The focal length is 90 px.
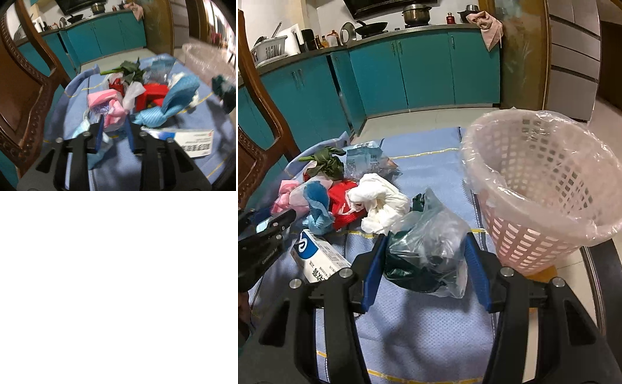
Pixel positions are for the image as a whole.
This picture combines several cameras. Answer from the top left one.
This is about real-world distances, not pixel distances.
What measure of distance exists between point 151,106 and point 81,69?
58.10 inches

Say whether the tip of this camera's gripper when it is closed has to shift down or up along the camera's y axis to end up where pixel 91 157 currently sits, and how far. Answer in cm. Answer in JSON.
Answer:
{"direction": "down", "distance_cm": 5.9}

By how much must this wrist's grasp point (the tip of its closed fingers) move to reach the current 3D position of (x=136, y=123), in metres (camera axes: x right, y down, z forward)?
(0.035, 0.010, 0.006)

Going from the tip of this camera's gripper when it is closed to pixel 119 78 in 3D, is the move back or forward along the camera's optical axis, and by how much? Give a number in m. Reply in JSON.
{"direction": "forward", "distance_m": 0.032}

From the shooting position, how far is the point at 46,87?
0.169 metres

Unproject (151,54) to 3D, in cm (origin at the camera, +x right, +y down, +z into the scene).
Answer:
(58.8, -63.2, 124.8)

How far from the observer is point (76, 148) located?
57mm

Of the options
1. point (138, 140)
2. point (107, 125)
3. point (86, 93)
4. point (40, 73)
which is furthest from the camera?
point (86, 93)

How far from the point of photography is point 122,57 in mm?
1353

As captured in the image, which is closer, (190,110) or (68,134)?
(190,110)

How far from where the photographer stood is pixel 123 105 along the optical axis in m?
0.121

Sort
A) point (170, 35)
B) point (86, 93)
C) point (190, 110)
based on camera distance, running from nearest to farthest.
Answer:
point (190, 110) < point (86, 93) < point (170, 35)

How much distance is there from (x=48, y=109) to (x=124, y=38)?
5.044 feet

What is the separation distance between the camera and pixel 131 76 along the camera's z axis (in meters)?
0.157

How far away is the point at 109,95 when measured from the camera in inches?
5.17

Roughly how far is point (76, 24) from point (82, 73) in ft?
4.285

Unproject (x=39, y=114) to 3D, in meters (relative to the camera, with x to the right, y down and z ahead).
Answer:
(-0.144, 0.037, 0.127)

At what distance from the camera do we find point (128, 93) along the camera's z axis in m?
0.133

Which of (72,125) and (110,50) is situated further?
(110,50)

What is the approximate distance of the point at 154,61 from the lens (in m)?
0.161

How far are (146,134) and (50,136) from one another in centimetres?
20.9

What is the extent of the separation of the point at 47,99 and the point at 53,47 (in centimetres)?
88.0

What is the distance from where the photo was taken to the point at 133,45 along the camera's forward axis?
1401 millimetres

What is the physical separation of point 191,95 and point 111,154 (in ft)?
0.486

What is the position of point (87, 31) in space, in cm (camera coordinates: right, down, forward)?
(-42.2, -99.2, 112.8)

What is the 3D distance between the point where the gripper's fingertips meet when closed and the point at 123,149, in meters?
0.058

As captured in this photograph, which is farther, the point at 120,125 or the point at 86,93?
the point at 86,93
